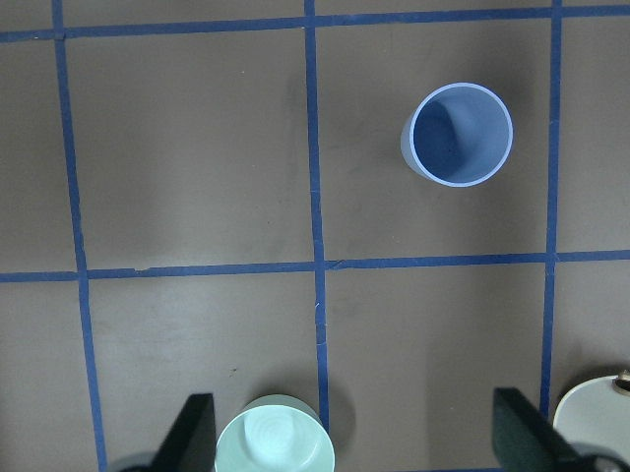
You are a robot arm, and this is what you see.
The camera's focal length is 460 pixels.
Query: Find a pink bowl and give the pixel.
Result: Not in view
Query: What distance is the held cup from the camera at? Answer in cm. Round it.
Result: Not visible
